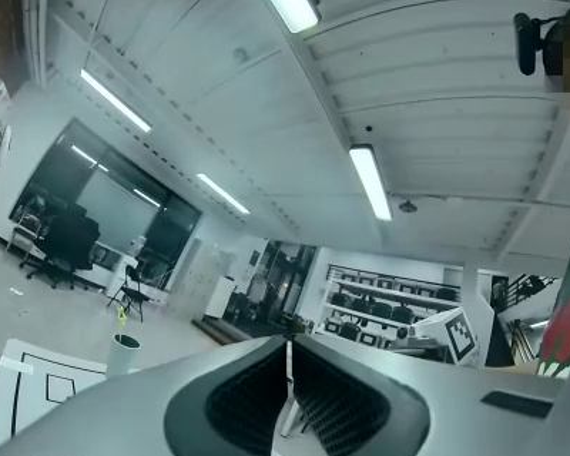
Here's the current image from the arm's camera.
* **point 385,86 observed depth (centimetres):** 147.3
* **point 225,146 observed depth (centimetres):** 305.7
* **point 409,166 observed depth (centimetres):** 211.7
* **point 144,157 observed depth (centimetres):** 410.8
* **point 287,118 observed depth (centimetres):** 220.8
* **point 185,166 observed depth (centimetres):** 417.5
